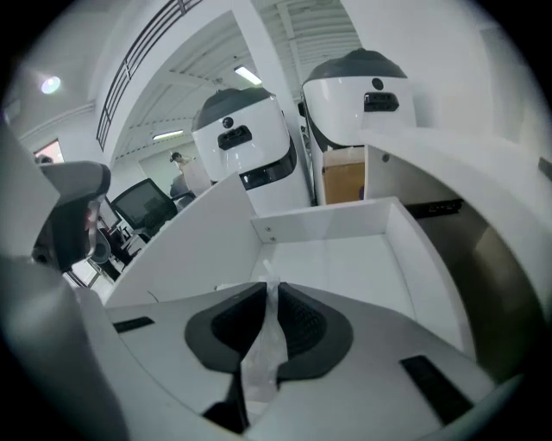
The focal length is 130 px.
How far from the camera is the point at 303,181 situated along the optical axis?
76.8cm

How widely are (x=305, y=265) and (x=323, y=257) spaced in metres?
0.04

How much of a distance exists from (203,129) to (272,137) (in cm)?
35.7

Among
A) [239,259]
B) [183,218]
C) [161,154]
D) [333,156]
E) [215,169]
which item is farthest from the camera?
[161,154]

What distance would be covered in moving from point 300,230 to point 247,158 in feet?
1.67

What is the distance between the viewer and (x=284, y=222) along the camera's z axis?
270 mm

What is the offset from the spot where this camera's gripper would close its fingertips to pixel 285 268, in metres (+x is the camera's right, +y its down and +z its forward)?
(0.027, 0.050, 0.145)

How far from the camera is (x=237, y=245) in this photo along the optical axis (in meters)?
0.23

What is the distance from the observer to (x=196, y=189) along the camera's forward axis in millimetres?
1447

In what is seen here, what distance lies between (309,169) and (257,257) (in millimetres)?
827

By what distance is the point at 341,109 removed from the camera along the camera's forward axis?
404mm

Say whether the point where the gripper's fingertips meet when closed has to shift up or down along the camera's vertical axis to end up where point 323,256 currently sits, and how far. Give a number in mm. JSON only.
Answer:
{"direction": "down", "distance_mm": 24}

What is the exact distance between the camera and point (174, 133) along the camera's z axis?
345.8 cm

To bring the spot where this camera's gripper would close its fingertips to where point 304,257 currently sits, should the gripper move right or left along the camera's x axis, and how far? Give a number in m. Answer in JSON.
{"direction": "right", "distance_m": 0.066}

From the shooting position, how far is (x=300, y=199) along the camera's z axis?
30.56 inches

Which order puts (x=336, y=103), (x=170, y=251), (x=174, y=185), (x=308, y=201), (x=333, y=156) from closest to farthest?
(x=170, y=251) < (x=333, y=156) < (x=336, y=103) < (x=308, y=201) < (x=174, y=185)

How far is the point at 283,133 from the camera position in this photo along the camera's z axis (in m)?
0.60

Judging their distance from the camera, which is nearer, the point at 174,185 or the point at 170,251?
the point at 170,251

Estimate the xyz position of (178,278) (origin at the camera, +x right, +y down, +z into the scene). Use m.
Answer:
(-0.114, 0.072, 0.123)

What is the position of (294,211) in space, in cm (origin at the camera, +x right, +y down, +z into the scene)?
(3.7, -1.2, 25.7)

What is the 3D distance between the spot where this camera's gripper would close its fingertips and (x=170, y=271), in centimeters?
11.2

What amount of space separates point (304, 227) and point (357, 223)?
108 millimetres

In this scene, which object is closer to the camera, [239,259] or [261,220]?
[239,259]

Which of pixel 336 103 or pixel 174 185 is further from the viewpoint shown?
pixel 174 185

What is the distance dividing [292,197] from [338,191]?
1.321 feet

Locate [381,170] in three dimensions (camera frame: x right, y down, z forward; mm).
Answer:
(186, -83, 185)

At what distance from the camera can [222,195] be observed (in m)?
0.21
